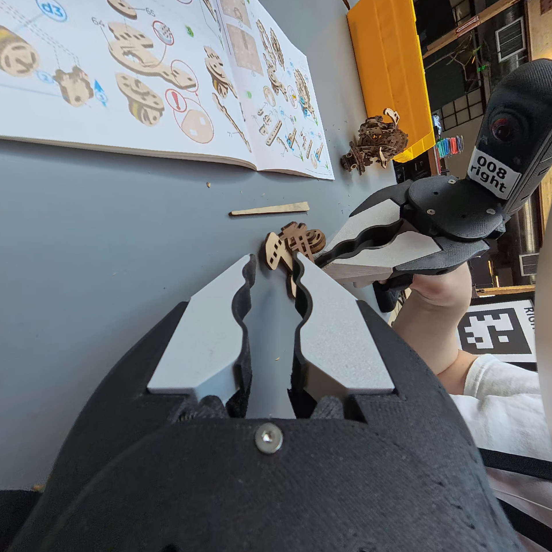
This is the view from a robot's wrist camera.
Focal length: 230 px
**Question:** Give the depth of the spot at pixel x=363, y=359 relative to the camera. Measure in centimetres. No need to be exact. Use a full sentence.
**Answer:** The z-distance from the camera to the spot at pixel x=363, y=359 is 7 centimetres.

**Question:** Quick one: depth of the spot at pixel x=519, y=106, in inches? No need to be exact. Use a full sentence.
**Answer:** The range from the camera to the spot at pixel x=519, y=106 is 5 inches.

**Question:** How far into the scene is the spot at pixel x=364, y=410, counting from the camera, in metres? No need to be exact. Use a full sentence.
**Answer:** The spot at pixel x=364, y=410 sits 0.06 metres from the camera.

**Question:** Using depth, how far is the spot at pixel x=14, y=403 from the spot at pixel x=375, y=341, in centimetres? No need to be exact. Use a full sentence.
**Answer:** The vector from the spot at pixel x=14, y=403 to the spot at pixel x=375, y=341 has a length of 11 centimetres.

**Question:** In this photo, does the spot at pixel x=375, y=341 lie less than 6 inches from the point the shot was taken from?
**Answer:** Yes

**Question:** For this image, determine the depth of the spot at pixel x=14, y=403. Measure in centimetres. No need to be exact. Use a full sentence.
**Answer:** The distance from the camera to the spot at pixel x=14, y=403 is 7 centimetres.

